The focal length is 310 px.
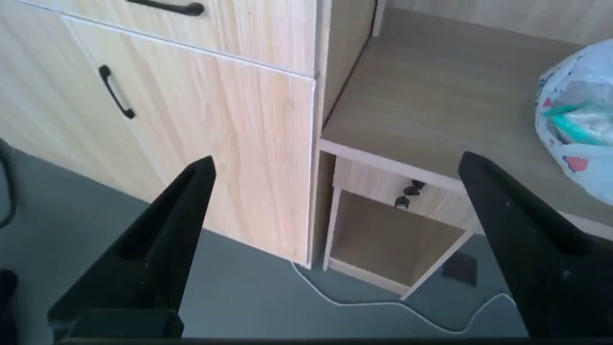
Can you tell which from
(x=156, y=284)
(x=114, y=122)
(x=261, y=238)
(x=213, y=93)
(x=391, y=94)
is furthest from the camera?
(x=261, y=238)

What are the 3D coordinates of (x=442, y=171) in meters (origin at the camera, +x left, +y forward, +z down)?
(-0.207, 0.483, -0.017)

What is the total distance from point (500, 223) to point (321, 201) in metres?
0.653

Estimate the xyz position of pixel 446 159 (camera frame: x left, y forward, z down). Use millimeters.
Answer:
(-221, 496, -35)

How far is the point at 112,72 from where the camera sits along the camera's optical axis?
1.923ft

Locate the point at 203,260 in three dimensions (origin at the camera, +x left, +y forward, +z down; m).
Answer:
(0.379, 1.157, 0.288)

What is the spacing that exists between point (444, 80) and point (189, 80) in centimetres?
46.9

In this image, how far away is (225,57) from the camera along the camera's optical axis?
45.6cm

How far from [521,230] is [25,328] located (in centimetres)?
161.4

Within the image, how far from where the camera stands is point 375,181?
566 mm

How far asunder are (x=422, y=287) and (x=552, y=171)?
0.706 m

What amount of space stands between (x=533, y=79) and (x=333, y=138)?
42.8 cm

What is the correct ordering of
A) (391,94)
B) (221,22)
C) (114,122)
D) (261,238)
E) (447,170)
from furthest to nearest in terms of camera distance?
(261,238)
(114,122)
(391,94)
(447,170)
(221,22)

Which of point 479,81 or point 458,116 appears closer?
point 458,116

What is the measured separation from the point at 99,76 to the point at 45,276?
3.510 feet

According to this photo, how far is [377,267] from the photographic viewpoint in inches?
38.46

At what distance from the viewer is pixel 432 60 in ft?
2.087

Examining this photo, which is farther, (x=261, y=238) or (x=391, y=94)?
(x=261, y=238)

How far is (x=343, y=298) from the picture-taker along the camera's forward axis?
1068 millimetres

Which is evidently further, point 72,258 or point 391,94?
point 72,258

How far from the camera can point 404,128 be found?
53.1 cm

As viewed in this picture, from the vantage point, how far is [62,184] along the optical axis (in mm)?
1483

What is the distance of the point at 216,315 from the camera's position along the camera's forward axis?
105.5 centimetres
